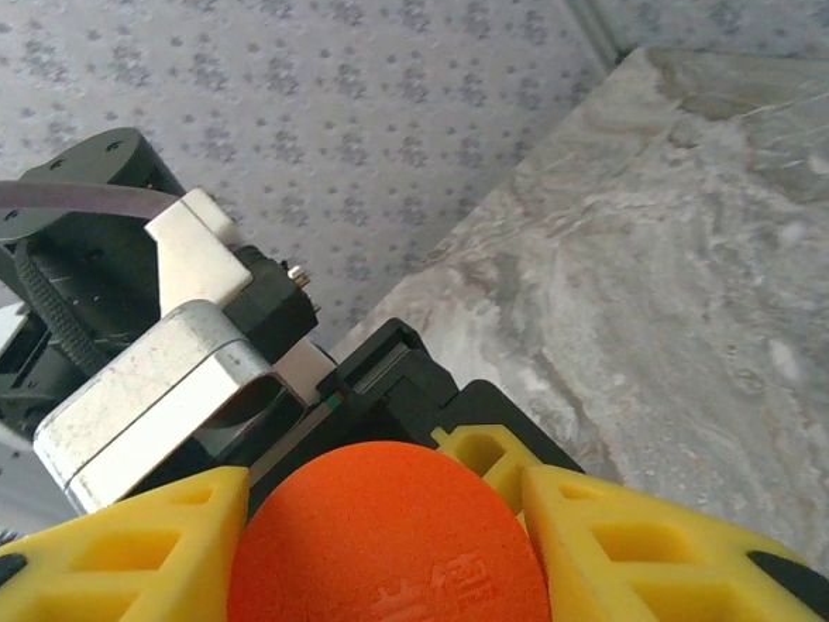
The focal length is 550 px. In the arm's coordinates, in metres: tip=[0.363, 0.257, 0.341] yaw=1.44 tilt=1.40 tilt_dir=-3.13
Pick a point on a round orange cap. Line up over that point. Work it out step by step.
Round orange cap: pixel (385, 538)
Where the gripper would land: (386, 492)
Gap right in the image ≈ 0.005 m
Gap up in the image ≈ -0.012 m
Image right, in the arm's axes = (cos(yaw), sin(yaw)) = (cos(1.44), sin(1.44)) = (0.130, 0.991)
Image up, in the arm's axes = (-sin(yaw), cos(yaw)) = (-0.991, 0.130)
Move = gap right × image right + gap up × image up = 0.005 × (0.130, 0.991) + (-0.012) × (-0.991, 0.130) = (0.013, 0.003) m
Target = tip + move = (0.363, 0.257) + (0.013, 0.003) = (0.376, 0.260) m
Distance to move = √(0.013² + 0.003²) = 0.013 m
Already lined up (within 0.02 m)? 0.013 < 0.02, so yes
